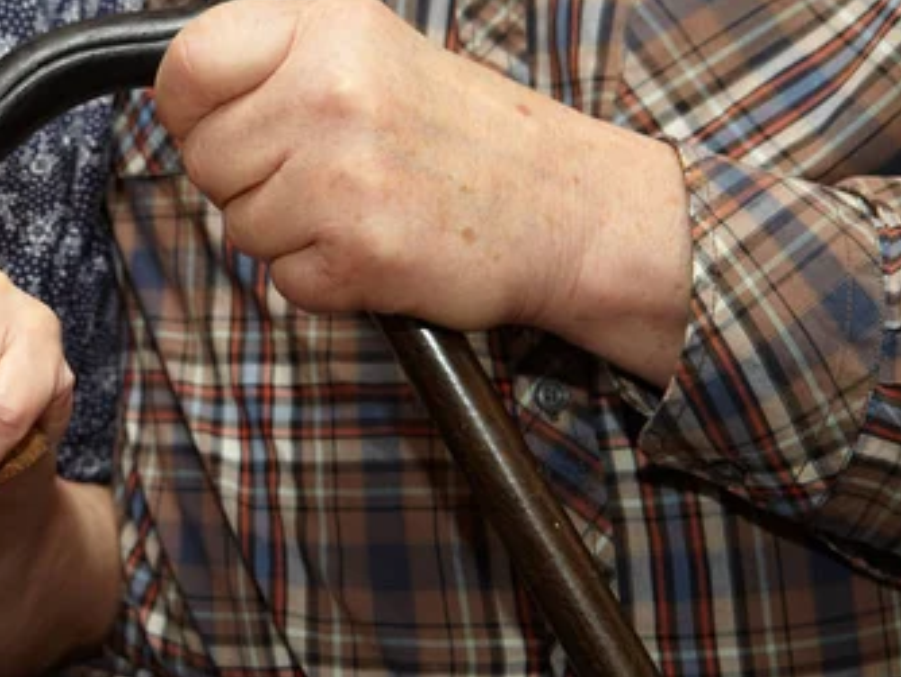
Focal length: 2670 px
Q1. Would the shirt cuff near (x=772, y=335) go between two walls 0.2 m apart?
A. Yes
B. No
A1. A.

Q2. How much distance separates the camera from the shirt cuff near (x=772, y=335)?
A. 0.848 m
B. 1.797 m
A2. A.

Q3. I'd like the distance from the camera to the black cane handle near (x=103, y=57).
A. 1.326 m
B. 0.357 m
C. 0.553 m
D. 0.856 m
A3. D.

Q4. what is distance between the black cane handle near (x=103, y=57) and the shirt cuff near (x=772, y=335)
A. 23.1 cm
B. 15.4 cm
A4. A.

